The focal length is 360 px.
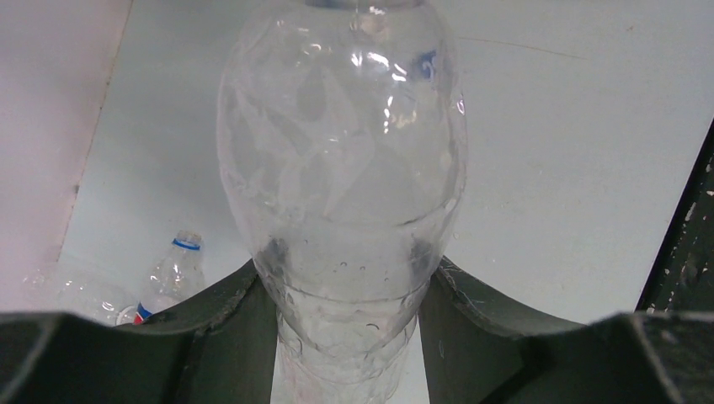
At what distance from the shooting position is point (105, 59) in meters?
0.55

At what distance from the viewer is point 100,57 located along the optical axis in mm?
545

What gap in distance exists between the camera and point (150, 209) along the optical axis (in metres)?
0.49

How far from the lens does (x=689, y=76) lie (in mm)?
269

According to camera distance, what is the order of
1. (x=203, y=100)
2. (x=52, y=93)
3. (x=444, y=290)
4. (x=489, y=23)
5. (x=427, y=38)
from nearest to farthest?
1. (x=444, y=290)
2. (x=489, y=23)
3. (x=427, y=38)
4. (x=203, y=100)
5. (x=52, y=93)

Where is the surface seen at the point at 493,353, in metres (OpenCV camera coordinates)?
(0.025, 0.028, 0.066)

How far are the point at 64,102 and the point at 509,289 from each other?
2.107 feet

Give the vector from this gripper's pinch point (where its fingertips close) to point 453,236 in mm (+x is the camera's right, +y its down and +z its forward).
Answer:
(88, 13, 179)

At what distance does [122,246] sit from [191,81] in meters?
0.25

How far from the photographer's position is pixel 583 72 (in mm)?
296

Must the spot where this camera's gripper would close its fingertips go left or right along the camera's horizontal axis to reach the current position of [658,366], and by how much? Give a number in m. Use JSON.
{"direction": "right", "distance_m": 0.032}

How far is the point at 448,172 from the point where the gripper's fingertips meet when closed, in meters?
0.22

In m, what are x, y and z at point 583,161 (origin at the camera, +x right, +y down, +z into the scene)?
(0.182, -0.034, 0.292)

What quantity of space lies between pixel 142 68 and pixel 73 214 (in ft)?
0.83

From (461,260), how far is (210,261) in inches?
11.70

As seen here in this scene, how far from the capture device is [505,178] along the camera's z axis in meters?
0.31

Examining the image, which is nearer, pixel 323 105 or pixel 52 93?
pixel 323 105

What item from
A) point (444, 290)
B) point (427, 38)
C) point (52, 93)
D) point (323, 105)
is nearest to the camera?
point (444, 290)

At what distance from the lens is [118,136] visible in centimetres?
53.0

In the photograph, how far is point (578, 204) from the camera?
291 millimetres

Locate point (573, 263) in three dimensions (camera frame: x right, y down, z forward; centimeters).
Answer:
(17.3, 4.9, 28.9)

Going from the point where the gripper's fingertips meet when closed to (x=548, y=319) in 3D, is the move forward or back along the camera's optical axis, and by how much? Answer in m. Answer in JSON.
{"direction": "back", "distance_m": 0.076}

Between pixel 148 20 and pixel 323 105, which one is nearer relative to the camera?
pixel 323 105

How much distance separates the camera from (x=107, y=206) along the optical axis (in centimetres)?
52.7

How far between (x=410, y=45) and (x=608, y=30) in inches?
6.60

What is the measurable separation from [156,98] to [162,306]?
0.942ft
